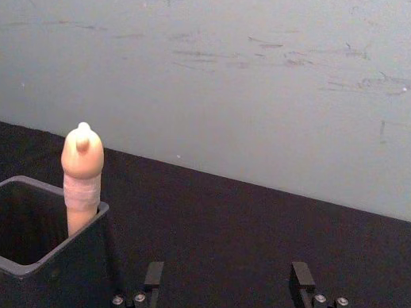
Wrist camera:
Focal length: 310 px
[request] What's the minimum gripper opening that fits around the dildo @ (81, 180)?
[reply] 0.015 m
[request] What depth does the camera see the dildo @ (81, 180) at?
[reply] 0.129 m
